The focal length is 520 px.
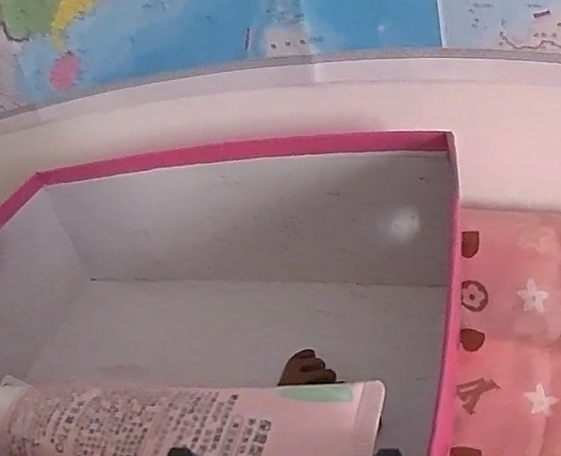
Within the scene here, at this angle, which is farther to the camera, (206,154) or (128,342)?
(128,342)

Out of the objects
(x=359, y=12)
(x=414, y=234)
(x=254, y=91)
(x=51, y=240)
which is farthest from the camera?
(x=51, y=240)

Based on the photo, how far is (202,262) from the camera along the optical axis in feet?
1.201

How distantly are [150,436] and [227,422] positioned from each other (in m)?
0.023

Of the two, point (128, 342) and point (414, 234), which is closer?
point (414, 234)

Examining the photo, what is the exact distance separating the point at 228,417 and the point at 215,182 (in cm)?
21.1

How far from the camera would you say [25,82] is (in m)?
0.392

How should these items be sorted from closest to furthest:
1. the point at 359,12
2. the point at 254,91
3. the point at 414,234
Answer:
the point at 359,12
the point at 414,234
the point at 254,91

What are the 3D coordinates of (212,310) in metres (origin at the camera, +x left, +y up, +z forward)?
(0.045, -0.054, 0.346)

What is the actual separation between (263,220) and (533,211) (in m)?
0.168

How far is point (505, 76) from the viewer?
26.4cm

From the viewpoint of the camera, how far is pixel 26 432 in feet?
0.487

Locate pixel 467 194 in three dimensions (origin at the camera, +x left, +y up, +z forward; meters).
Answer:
(-0.114, 0.024, 0.309)

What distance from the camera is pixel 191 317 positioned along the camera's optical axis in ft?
1.134

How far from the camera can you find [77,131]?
40.1 centimetres

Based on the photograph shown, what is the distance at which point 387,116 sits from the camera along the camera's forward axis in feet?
1.004

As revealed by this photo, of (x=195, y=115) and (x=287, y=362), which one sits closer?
(x=287, y=362)

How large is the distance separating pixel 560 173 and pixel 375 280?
135 mm

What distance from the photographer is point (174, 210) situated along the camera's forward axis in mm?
345

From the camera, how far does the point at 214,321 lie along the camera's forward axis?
1.104 feet

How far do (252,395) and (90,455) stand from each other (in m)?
0.052

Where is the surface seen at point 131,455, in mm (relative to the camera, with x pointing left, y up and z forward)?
(41, -60, 129)

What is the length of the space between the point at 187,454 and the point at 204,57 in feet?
0.904
